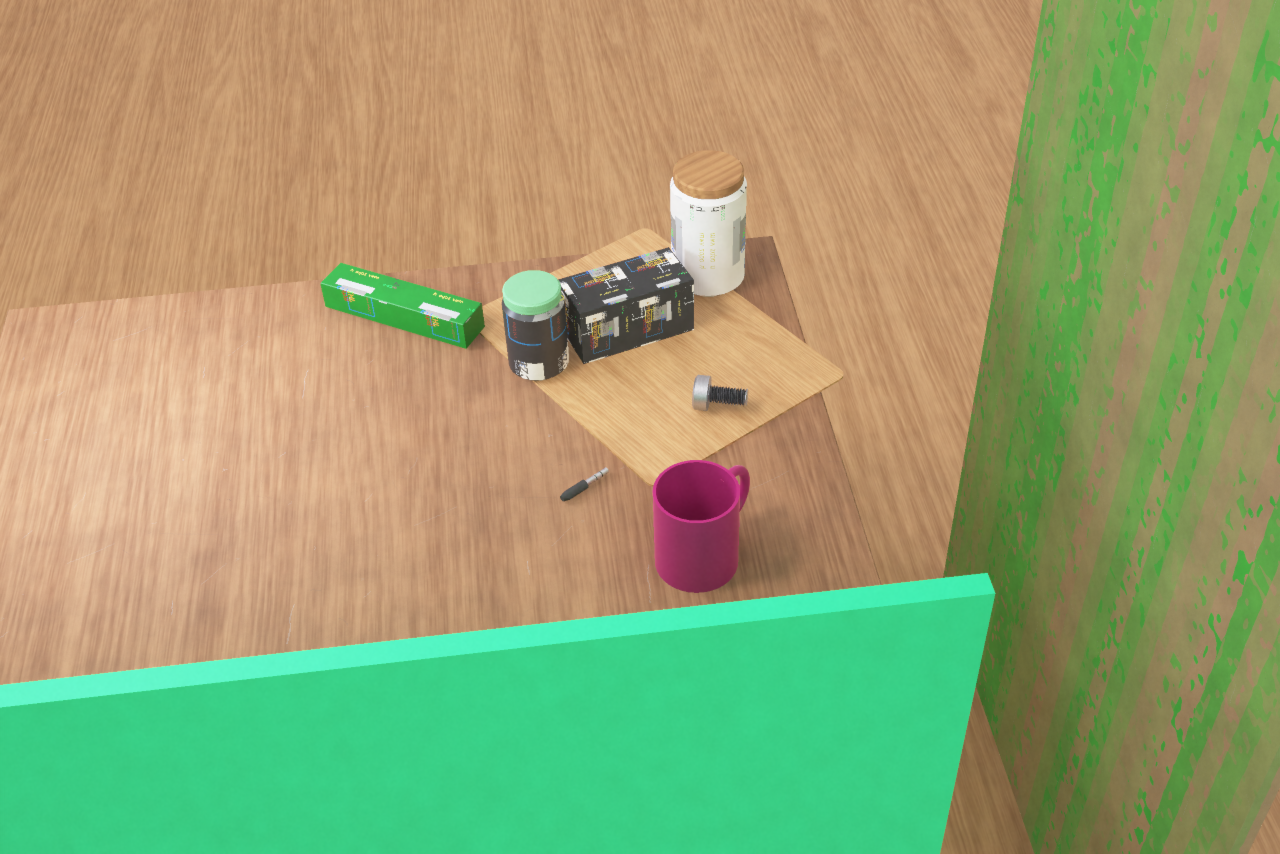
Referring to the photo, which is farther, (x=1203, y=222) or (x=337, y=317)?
(x=337, y=317)

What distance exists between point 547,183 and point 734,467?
6.214 feet

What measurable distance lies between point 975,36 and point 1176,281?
2371mm

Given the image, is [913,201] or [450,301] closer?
[450,301]

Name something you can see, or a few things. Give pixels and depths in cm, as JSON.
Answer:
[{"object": "bolt", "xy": [715, 394], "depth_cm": 158.7}, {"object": "mug", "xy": [702, 542], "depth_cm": 137.4}]

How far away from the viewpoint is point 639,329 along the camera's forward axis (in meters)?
1.66

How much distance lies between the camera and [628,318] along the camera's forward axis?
5.397 feet

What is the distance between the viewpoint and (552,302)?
1.58 m

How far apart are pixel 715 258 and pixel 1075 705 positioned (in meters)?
0.70

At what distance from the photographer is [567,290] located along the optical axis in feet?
5.38

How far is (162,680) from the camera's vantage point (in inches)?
41.74

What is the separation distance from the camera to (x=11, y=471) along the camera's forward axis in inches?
61.76

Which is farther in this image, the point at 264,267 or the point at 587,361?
the point at 264,267

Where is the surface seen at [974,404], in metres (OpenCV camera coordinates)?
(0.468, -0.031, 2.084)

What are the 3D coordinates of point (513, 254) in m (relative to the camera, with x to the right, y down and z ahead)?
(-0.257, -0.351, 3.029)

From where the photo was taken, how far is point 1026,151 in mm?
1768

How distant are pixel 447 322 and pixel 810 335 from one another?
1271mm

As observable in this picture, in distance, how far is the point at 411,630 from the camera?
1.40m
